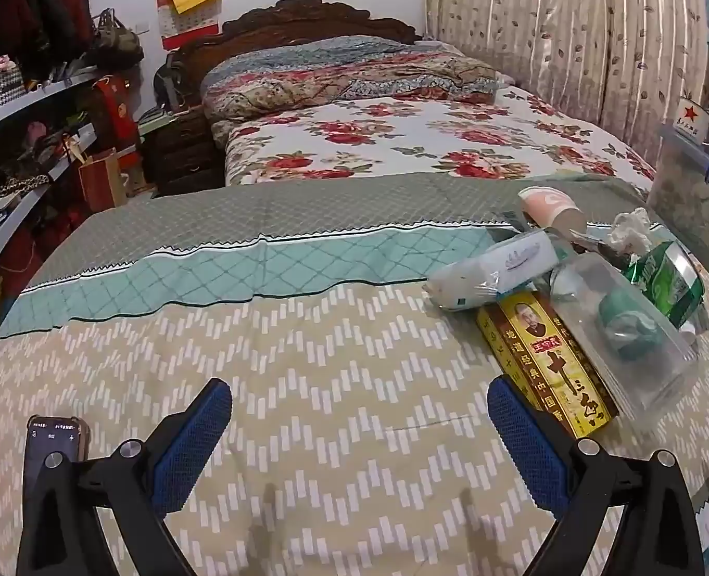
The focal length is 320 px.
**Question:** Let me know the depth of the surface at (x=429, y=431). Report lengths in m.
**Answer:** 0.181

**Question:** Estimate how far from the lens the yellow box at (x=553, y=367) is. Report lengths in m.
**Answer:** 0.175

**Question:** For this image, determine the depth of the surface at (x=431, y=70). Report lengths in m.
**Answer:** 1.237

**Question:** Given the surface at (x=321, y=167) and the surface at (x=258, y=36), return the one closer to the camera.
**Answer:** surface at (x=321, y=167)

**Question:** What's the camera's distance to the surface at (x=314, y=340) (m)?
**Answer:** 0.231

